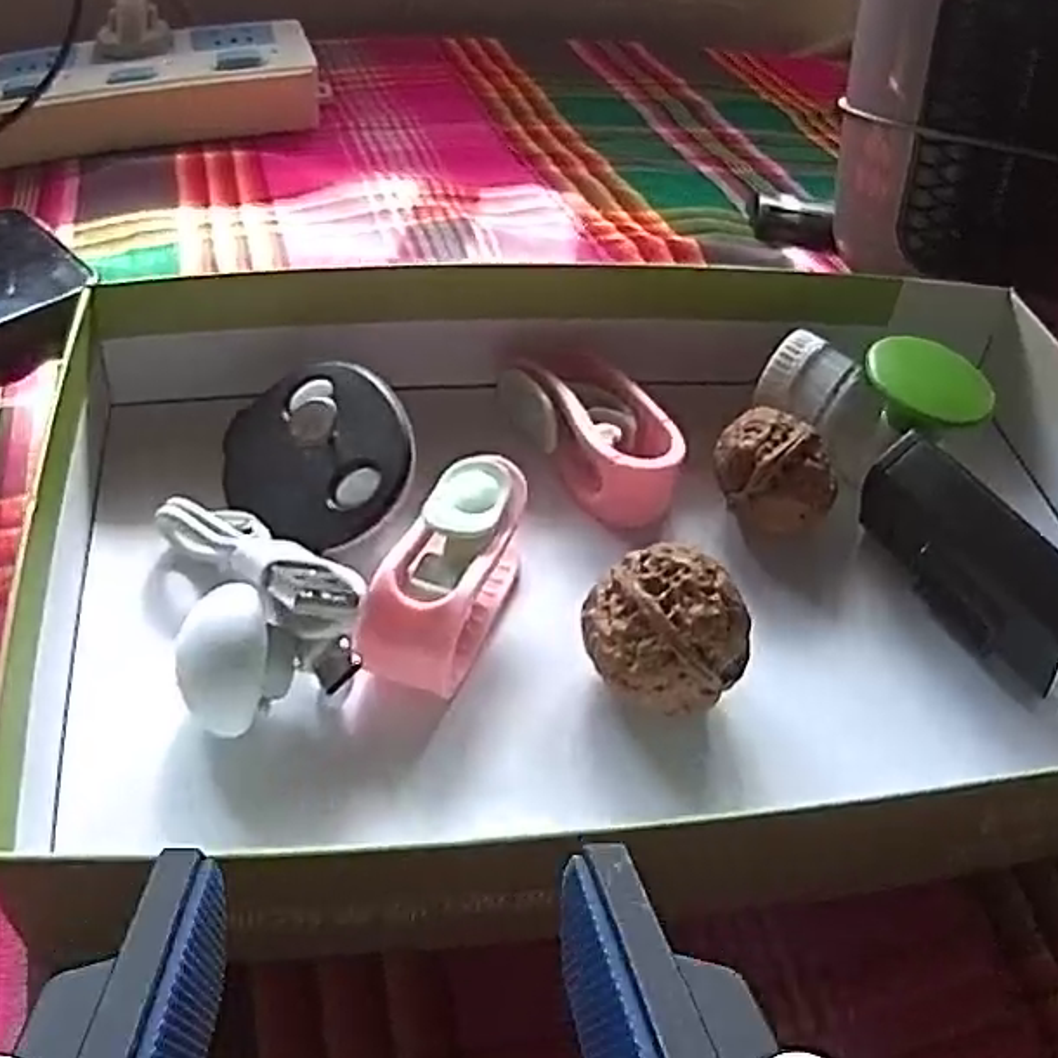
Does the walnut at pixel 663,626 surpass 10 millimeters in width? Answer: yep
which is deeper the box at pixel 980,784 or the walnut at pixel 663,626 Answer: the walnut
